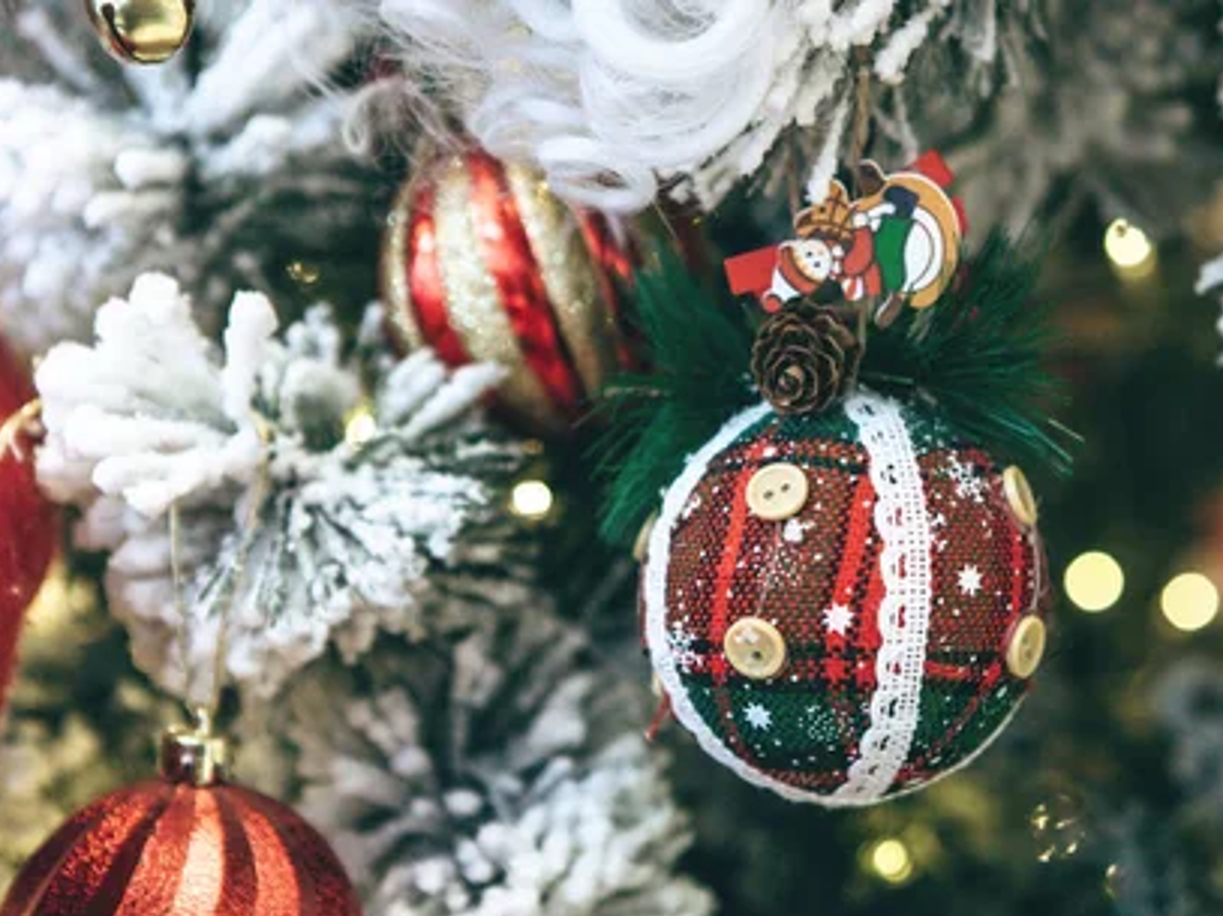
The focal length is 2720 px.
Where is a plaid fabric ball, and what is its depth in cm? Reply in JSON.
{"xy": [845, 599], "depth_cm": 52.6}
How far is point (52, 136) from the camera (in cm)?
58.6
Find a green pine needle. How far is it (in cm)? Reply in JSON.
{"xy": [896, 361], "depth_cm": 56.1}
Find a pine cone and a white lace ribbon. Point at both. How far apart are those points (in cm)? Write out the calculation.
Pine cone: at (803, 358), depth ≈ 54.1 cm
White lace ribbon: at (896, 599), depth ≈ 52.7 cm
Gap in the image plane ≈ 5.1 cm
Depth gap = 54.1 − 52.7 = 1.4 cm
Straight-line distance = √(gap in the image plane² + depth gap²) = √(5.1² + 1.4²) = 5.3 cm
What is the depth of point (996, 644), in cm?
53.9
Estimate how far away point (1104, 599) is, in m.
0.68
